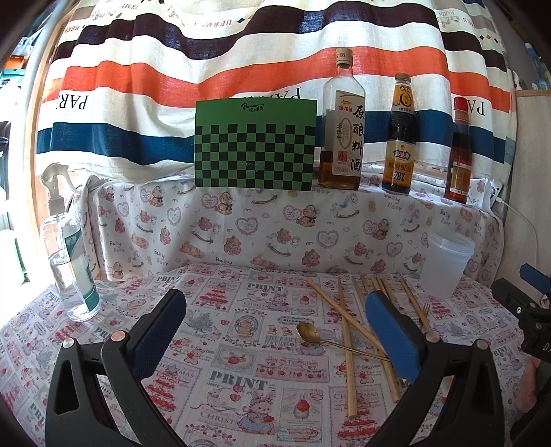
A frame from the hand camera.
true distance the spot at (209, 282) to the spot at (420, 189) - 477 mm
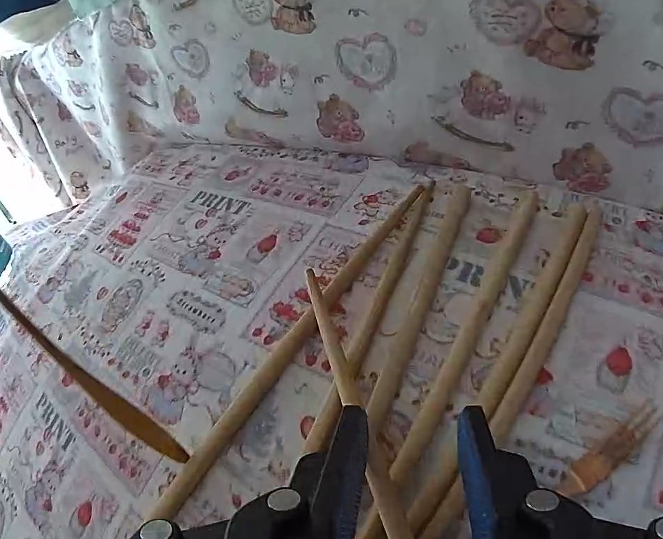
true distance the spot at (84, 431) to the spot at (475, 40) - 257 mm
